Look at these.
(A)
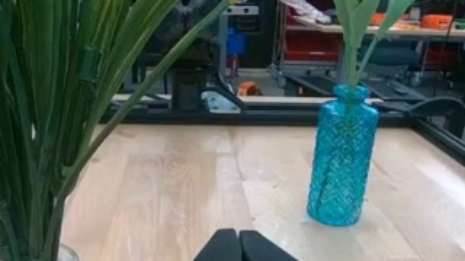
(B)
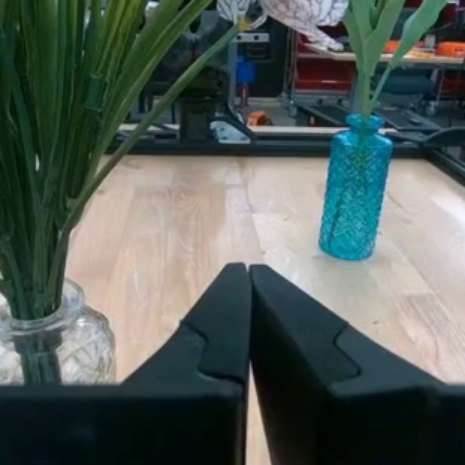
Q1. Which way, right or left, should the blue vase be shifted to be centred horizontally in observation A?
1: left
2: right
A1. 1

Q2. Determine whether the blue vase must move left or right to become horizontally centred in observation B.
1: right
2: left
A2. 2

